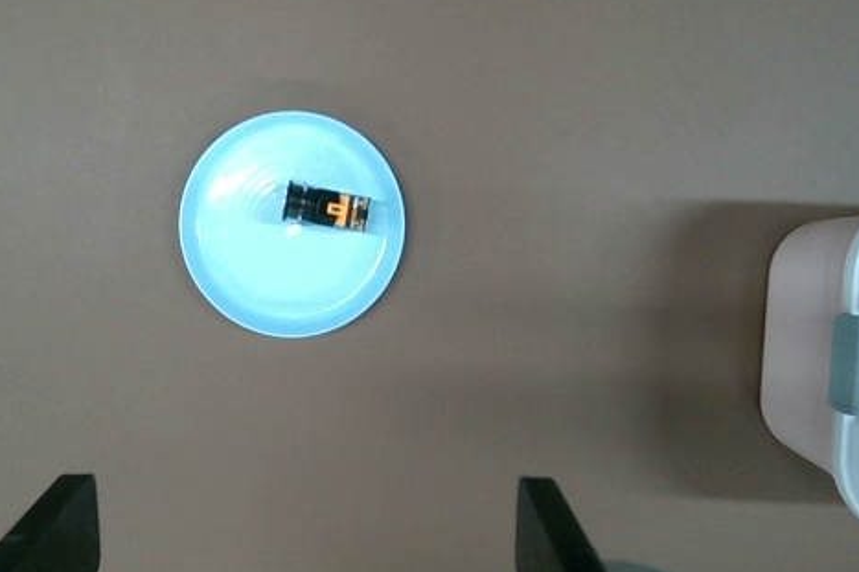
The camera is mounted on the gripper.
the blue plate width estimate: 18.5 centimetres
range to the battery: 56.7 centimetres
